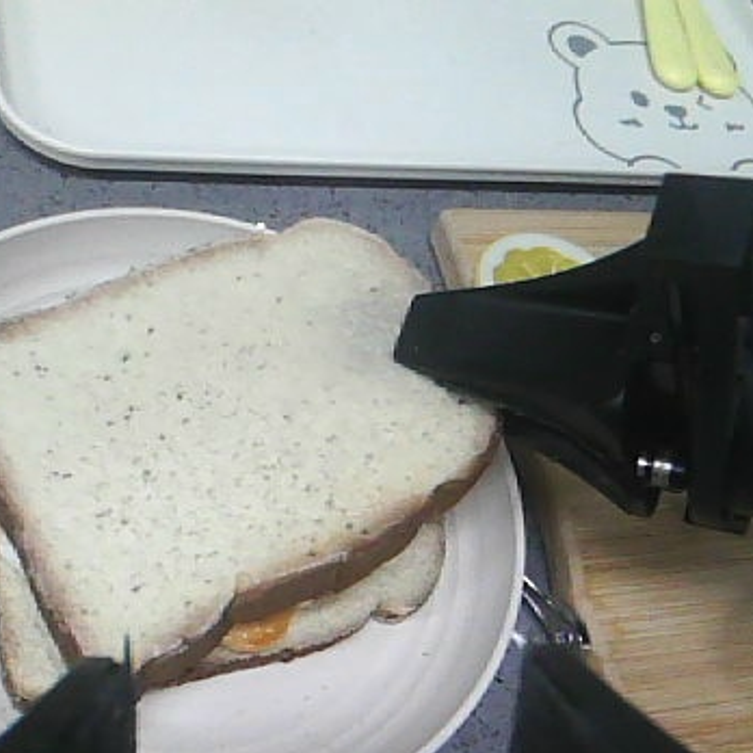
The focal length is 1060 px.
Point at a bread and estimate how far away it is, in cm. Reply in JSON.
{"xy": [200, 444], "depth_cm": 27.3}
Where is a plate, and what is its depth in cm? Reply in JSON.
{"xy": [282, 745], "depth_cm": 28.5}
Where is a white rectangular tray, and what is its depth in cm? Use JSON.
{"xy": [329, 87], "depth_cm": 43.6}
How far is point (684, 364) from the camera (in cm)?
23.1
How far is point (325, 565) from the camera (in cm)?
27.2
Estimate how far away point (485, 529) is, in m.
0.321
